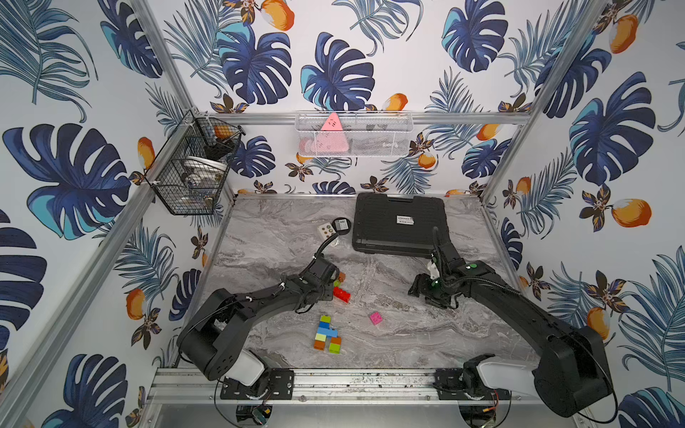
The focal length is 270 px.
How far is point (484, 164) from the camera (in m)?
1.142
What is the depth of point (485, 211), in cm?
123.8
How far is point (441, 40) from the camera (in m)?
0.777
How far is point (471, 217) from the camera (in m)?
1.177
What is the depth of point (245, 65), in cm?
83.0
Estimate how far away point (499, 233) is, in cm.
117.2
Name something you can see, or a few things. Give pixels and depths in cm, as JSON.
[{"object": "lime green lego brick", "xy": [334, 348], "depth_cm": 80.8}, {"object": "pink triangle card", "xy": [330, 139], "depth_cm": 92.5}, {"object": "black round tape measure", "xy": [341, 225], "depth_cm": 111.3}, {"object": "black plastic tool case", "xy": [380, 224], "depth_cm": 105.2}, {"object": "black wire basket", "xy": [187, 176], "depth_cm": 84.8}]
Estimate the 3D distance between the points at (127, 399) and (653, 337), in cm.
123.0
